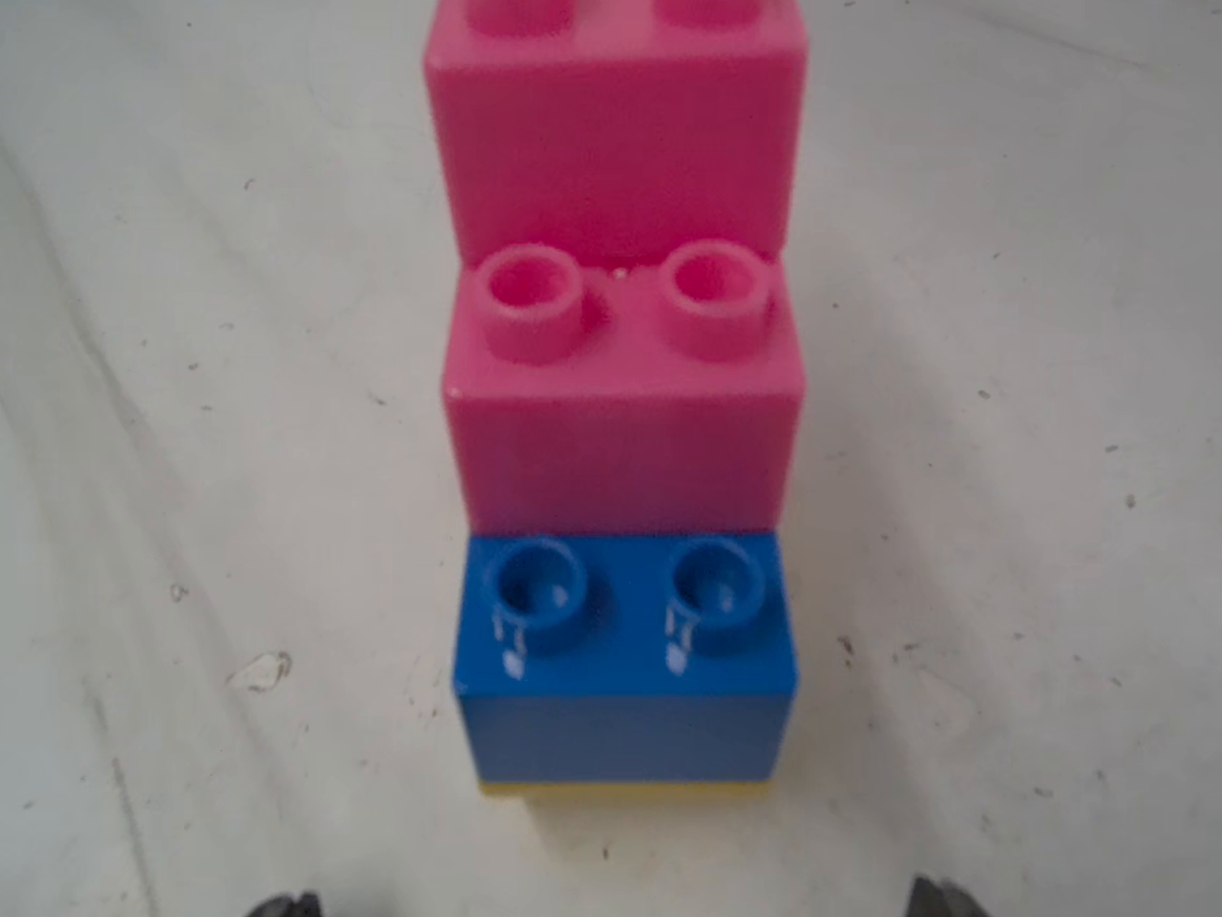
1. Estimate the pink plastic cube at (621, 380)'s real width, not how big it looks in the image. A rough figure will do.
3 centimeters
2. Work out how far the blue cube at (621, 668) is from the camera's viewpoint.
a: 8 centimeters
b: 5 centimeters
a
